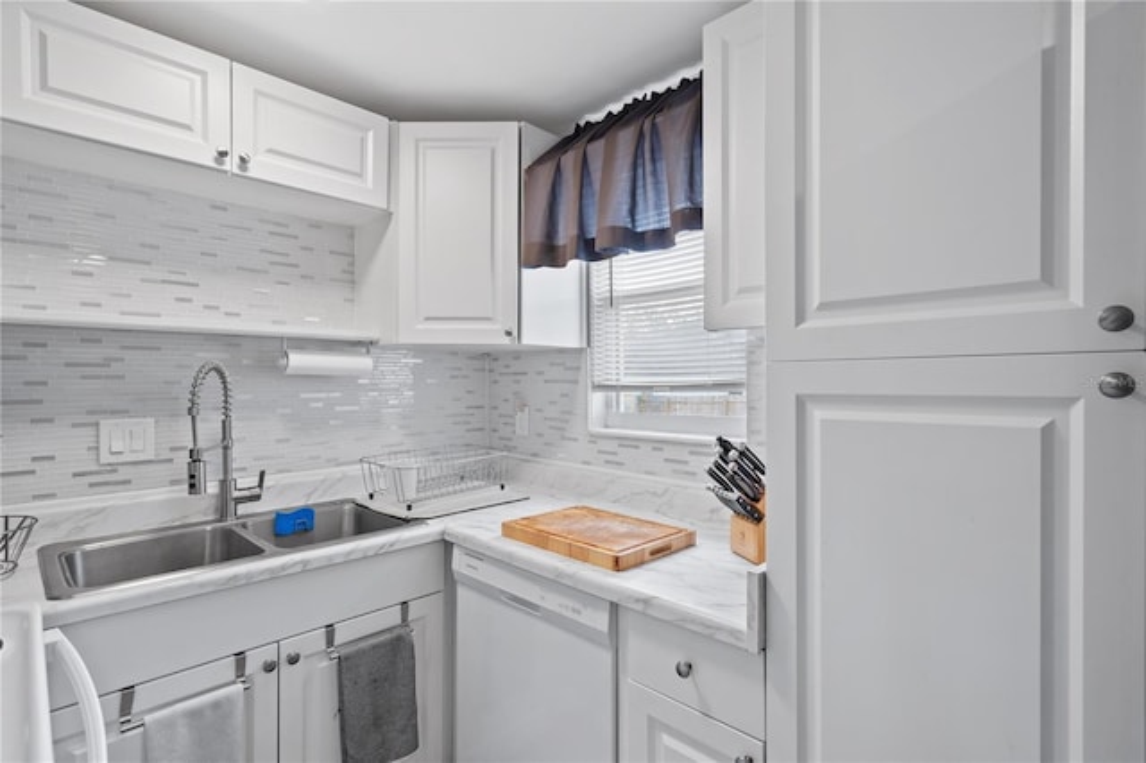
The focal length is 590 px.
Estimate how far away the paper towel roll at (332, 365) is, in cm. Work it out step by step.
Edge pixels: (279, 362), (374, 366)
True size ≈ 33.3 cm
Size in pixels = √((374 - 279)² + (366 - 362)²) = 95 px
Depth = focal length · true size / size in pixels = 590 · 33.3 / 95 = 206.8 cm
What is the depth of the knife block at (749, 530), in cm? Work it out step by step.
Edge pixels: (763, 493), (762, 564)
True size ≈ 18.3 cm
Size in pixels = √((763 - 762)² + (564 - 493)²) = 71 px
Depth = focal length · true size / size in pixels = 590 · 18.3 / 71 = 152.1 cm
